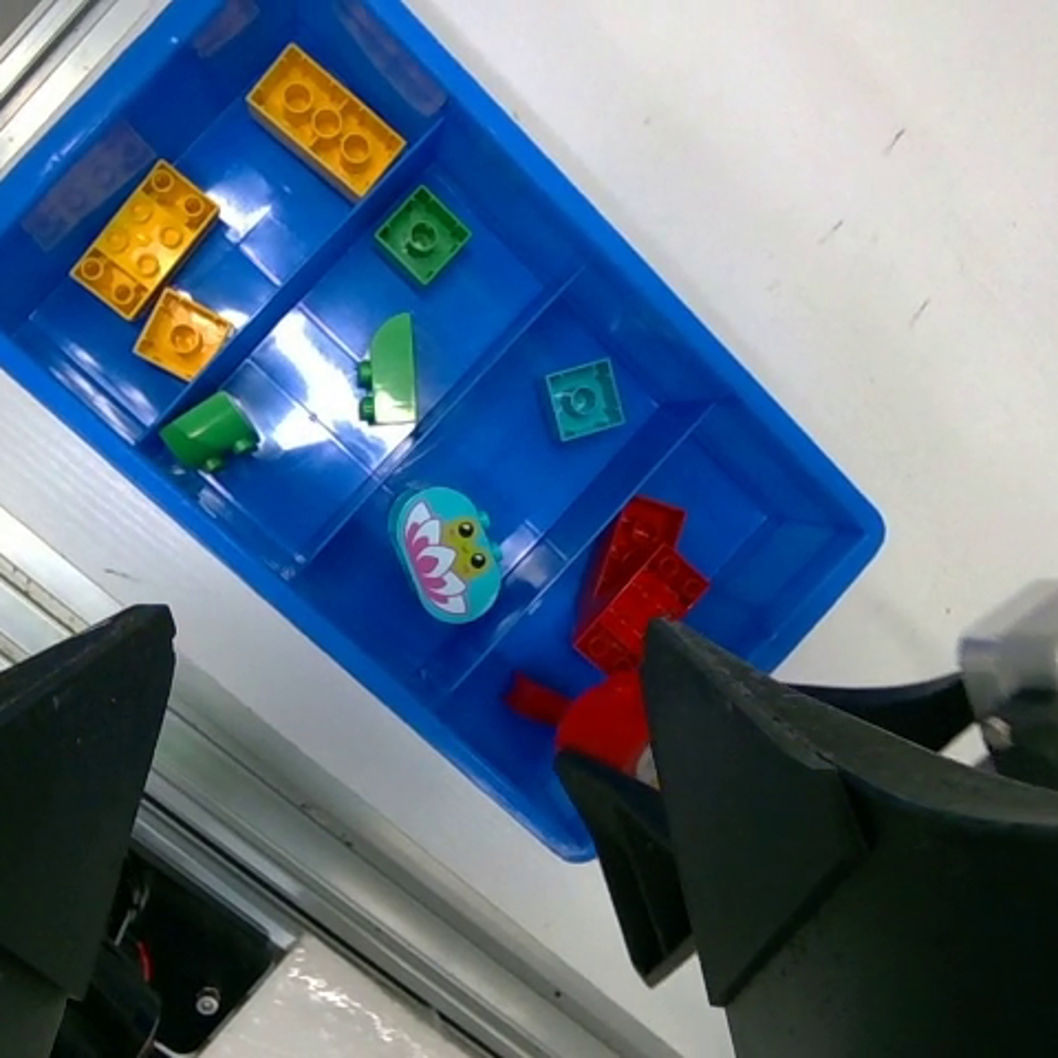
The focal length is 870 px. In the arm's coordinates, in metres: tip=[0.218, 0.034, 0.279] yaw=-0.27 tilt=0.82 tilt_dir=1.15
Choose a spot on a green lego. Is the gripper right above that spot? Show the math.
Green lego: pixel (424, 232)
Spot straight below the gripper: (336, 537)
Offset right in the picture ≈ 0.040 m
Offset up in the picture ≈ 0.137 m
Picture right, in the arm's axes = (cos(yaw), sin(yaw)) = (cos(-0.27), sin(-0.27)) = (0.964, -0.267)
Picture up, in the arm's axes = (-sin(yaw), cos(yaw)) = (0.267, 0.964)
Move = offset right × picture right + offset up × picture up = 0.040 × (0.964, -0.267) + 0.137 × (0.267, 0.964) = (0.075, 0.121) m
New position = tip + move = (0.218, 0.034) + (0.075, 0.121) = (0.293, 0.155) m
Length of the move = √(0.075² + 0.121²) = 0.142 m
Lined up (within 0.02 m)? 0.142 ≥ 0.02, so no
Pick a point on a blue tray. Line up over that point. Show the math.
Blue tray: pixel (547, 292)
Spot straight below the gripper: (336, 537)
Offset right in the picture ≈ 0.097 m
Offset up in the picture ≈ 0.112 m
Picture right, in the arm's axes = (cos(yaw), sin(yaw)) = (cos(-0.27), sin(-0.27)) = (0.964, -0.267)
Picture up, in the arm's axes = (-sin(yaw), cos(yaw)) = (0.267, 0.964)
Move = offset right × picture right + offset up × picture up = 0.097 × (0.964, -0.267) + 0.112 × (0.267, 0.964) = (0.123, 0.082) m
New position = tip + move = (0.218, 0.034) + (0.123, 0.082) = (0.341, 0.116) m
Length of the move = √(0.123² + 0.082²) = 0.148 m
Lined up before the move (within 0.02 m)? 0.148 ≥ 0.02, so no
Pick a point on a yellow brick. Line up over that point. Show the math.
Yellow brick: pixel (300, 104)
Spot straight below the gripper: (336, 537)
Offset right in the picture ≈ -0.016 m
Offset up in the picture ≈ 0.188 m
Picture right, in the arm's axes = (cos(yaw), sin(yaw)) = (cos(-0.27), sin(-0.27)) = (0.964, -0.267)
Picture up, in the arm's axes = (-sin(yaw), cos(yaw)) = (0.267, 0.964)
Move = offset right × picture right + offset up × picture up = -0.016 × (0.964, -0.267) + 0.188 × (0.267, 0.964) = (0.035, 0.186) m
New position = tip + move = (0.218, 0.034) + (0.035, 0.186) = (0.253, 0.220) m
Length of the move = √(0.035² + 0.186²) = 0.189 m
Lined up before the move (within 0.02 m)? 0.189 ≥ 0.02, so no
